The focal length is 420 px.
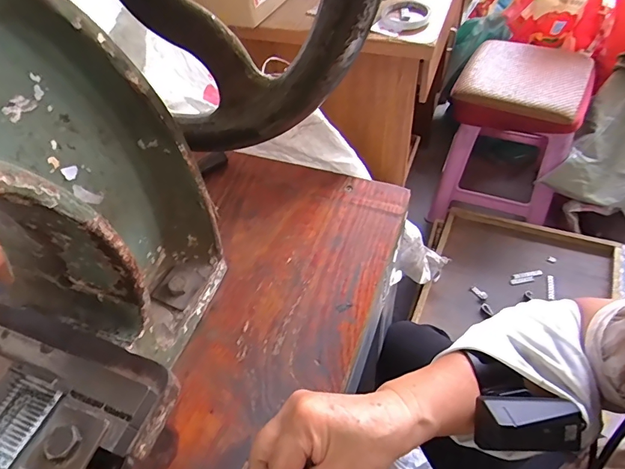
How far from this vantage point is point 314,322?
1.310ft

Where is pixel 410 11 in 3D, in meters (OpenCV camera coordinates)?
(0.180, -0.408, 0.767)

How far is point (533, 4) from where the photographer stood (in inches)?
53.38

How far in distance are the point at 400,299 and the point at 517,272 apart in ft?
1.029

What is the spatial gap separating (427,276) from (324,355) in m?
0.666

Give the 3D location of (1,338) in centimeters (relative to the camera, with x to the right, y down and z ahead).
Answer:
(-22.9, 7.7, 30.8)

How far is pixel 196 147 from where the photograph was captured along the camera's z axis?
0.400 metres

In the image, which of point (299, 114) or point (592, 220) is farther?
point (592, 220)

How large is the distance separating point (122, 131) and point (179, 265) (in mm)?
145

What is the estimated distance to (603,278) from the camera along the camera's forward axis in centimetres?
100.5

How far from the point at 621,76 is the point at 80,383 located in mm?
1391

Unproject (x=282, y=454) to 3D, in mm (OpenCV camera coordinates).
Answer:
(-19, 138, 264)

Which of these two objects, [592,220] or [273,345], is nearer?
[273,345]

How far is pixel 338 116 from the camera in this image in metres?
0.966

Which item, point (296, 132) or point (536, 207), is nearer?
point (296, 132)

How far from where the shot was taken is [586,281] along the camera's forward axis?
100.9 centimetres

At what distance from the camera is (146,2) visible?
303 mm

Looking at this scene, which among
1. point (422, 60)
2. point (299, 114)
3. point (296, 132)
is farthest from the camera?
point (422, 60)

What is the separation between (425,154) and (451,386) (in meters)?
1.406

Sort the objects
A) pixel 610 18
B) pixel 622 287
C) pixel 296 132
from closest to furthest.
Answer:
pixel 296 132, pixel 622 287, pixel 610 18

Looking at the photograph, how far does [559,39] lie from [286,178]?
127.9 cm

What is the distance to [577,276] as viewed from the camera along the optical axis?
1.018 meters

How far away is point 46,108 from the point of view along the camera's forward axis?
0.276 m
